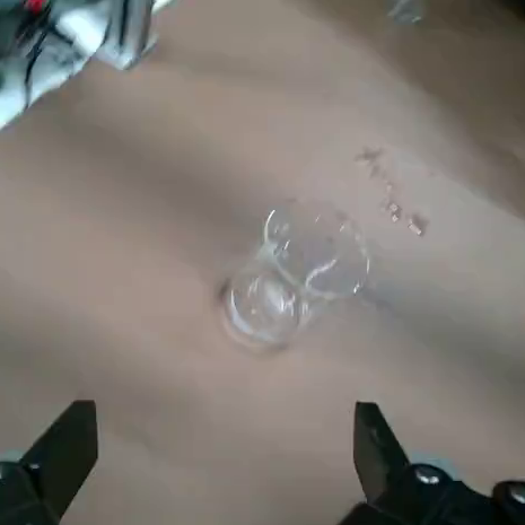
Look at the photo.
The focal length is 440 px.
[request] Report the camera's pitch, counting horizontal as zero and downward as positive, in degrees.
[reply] 52
